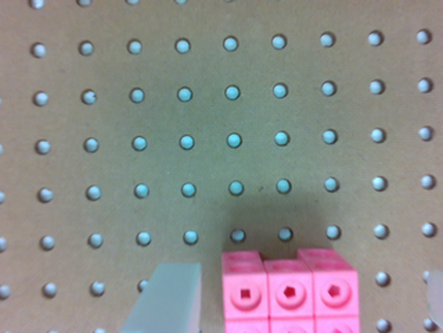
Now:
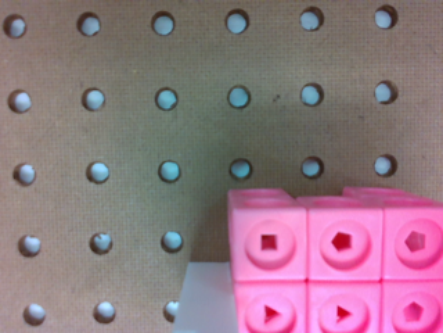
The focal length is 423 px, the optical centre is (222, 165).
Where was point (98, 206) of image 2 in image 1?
[144, 261]
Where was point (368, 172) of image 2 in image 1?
[322, 237]
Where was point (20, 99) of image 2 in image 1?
[92, 190]
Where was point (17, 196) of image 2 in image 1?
[90, 255]
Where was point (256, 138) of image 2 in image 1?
[248, 215]
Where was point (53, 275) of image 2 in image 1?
[113, 308]
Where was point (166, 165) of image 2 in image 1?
[188, 233]
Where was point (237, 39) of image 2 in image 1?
[234, 152]
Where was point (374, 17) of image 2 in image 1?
[322, 136]
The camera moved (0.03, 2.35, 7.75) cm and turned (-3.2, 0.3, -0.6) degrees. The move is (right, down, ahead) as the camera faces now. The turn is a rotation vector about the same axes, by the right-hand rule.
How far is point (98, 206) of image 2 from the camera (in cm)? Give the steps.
Same point in image 1: (144, 261)
Lens distortion: small
Without the rotation = (144, 261) rotated by (3.2, -0.3, 0.6) degrees = (142, 236)
Shift in x = 142 - 98 = 44 px
Pixels from centre = 142 - 222 = -80 px
Depth = (focal length * move right - pixels from centre * move ahead) / shift = (423 * 0.03 - (-80) * 7.75) / 44 = (12.69 - (-620)) / 44 = 632.69 / 44 = 14.4 cm
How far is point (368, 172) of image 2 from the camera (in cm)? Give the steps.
Same point in image 1: (322, 237)
Lens distortion: small
Without the rotation = (322, 237) rotated by (3.2, -0.3, 0.6) degrees = (318, 214)
Shift in x = 318 - 368 = -50 px
Pixels from centre = 318 - 222 = 96 px
Depth = (focal length * move right - pixels from centre * move ahead) / shift = (423 * 0.03 - 96 * 7.75) / (-50) = (12.69 - 744) / (-50) = -731.31 / (-50) = 14.6 cm
